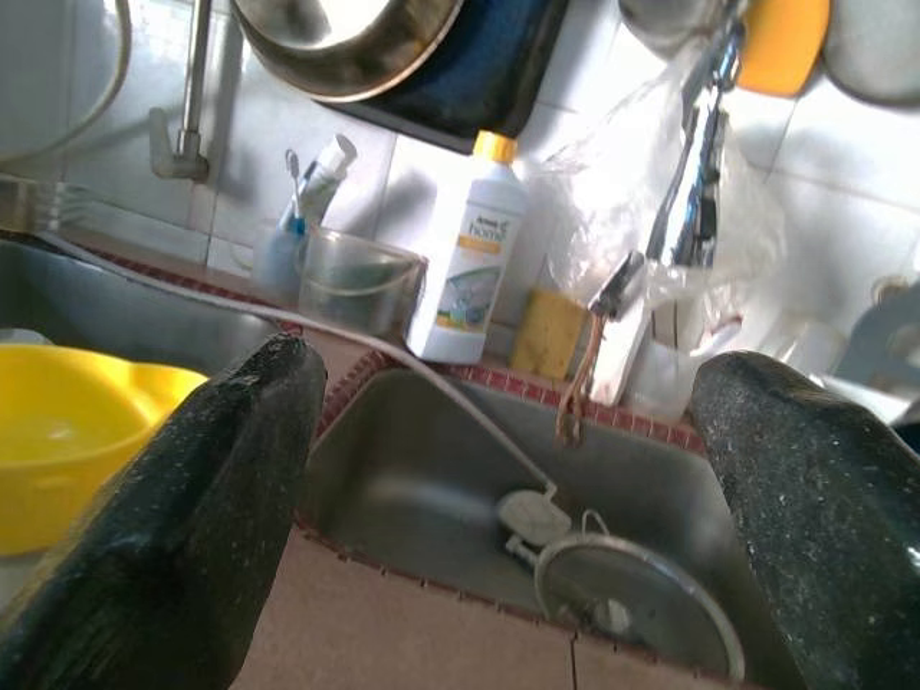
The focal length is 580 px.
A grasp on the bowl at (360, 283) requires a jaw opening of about 11.5 cm.
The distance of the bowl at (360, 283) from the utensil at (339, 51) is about 22.1 cm.
